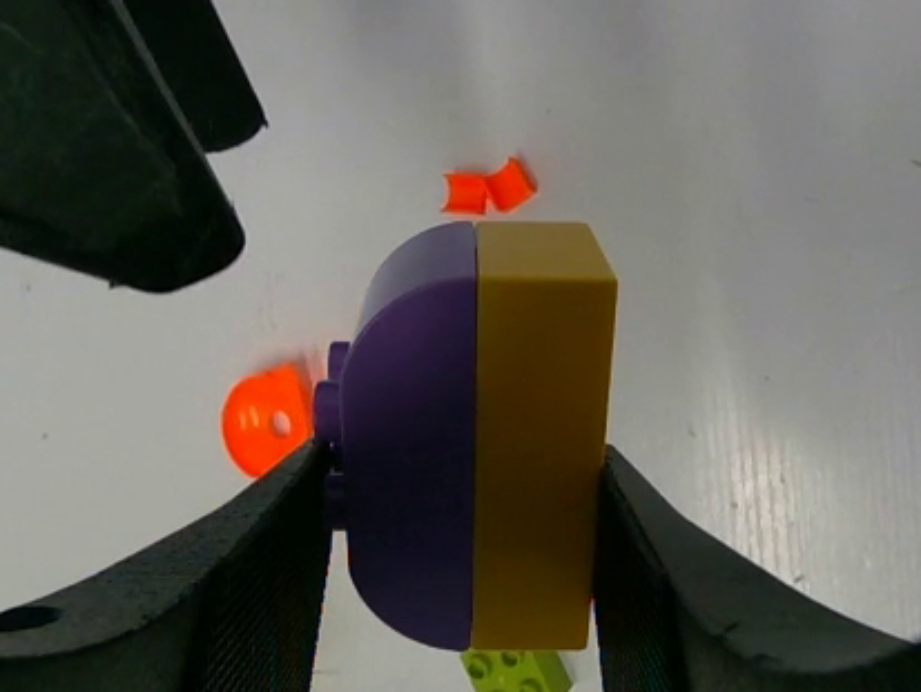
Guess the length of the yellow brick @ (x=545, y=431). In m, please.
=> 0.07 m
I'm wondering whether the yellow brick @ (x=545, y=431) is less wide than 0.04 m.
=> Yep
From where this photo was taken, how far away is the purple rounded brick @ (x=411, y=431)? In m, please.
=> 0.13 m
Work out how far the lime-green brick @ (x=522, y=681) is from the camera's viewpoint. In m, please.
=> 0.34 m
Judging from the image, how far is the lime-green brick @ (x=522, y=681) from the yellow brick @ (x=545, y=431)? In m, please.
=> 0.24 m
